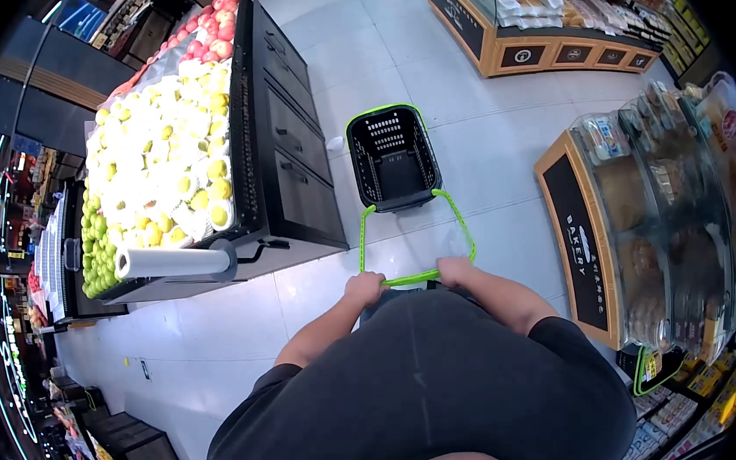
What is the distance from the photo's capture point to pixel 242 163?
782mm

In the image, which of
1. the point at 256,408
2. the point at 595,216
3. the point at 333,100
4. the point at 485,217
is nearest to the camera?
the point at 256,408

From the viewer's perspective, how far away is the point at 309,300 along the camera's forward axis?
5.223 feet

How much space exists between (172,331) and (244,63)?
2389 millimetres

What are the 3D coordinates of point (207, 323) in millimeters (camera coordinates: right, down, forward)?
(-1310, 741, 1799)

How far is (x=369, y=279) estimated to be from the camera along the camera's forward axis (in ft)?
2.225

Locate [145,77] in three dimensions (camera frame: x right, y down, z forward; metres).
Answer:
(-1.052, -0.768, 0.782)

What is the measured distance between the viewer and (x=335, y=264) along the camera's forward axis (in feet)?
5.302

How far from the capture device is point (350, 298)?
57.3 cm

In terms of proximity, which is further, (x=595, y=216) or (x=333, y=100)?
(x=333, y=100)

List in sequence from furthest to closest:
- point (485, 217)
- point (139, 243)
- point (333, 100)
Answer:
point (333, 100), point (485, 217), point (139, 243)

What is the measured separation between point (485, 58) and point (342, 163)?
118.9 cm

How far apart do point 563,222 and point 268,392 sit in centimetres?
146.5

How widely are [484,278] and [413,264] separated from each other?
102.6 centimetres

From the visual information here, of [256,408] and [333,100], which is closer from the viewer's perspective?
[256,408]

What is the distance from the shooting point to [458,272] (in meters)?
0.595

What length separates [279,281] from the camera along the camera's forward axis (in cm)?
169.4

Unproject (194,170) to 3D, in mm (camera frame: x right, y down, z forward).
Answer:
(-532, -196, 687)

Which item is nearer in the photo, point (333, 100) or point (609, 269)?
point (609, 269)

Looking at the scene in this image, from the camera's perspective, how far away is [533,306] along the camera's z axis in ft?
1.195

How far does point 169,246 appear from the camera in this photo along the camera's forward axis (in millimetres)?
684

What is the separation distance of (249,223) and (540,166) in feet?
4.887

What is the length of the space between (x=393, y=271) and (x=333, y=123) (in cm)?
105.7
